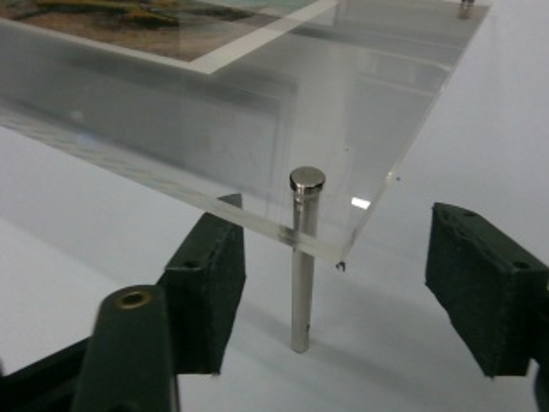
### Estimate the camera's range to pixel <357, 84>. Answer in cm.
20.3

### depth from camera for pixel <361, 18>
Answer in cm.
24.5

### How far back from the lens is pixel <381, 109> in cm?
18.9

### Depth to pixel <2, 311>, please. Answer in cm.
15.1

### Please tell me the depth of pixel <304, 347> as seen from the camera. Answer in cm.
12.2

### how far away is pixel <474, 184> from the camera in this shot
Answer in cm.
15.4

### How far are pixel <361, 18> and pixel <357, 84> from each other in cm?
7.4

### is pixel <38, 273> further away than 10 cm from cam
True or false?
True

